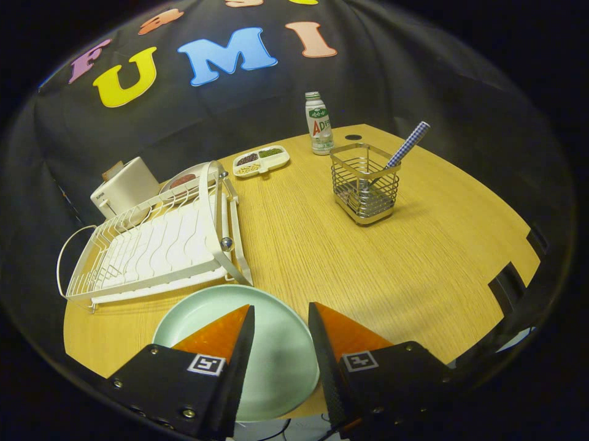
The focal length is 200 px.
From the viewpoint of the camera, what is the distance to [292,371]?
0.132 meters

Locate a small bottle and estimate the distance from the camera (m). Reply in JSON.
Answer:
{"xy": [318, 122], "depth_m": 0.430}

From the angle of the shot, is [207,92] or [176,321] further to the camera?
[207,92]

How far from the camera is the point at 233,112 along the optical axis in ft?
2.151

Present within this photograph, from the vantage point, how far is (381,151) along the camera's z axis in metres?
0.255

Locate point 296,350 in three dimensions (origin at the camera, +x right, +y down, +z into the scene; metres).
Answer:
(0.004, 0.137, 0.149)

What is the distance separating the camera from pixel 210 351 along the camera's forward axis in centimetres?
7.0

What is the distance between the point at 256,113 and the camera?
0.685 m

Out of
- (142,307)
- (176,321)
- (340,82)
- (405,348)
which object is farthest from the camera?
(340,82)

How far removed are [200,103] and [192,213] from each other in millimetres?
555

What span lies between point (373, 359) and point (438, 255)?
216 millimetres

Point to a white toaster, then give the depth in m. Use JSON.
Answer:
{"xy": [124, 185], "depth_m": 0.366}

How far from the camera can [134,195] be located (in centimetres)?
40.1

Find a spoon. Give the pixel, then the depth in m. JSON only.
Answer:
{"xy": [406, 145], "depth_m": 0.204}

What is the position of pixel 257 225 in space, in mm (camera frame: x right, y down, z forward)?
(-60, 10, 324)

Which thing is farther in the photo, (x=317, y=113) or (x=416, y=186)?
(x=317, y=113)

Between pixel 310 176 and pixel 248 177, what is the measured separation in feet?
0.532

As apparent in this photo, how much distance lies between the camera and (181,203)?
445mm

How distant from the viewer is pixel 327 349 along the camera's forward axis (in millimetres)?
78

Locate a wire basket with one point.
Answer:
(365,182)

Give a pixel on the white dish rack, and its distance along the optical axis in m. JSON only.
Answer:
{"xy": [153, 245], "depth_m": 0.343}

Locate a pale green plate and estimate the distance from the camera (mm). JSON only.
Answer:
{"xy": [276, 343], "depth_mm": 160}

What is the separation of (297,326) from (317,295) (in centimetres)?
5.3
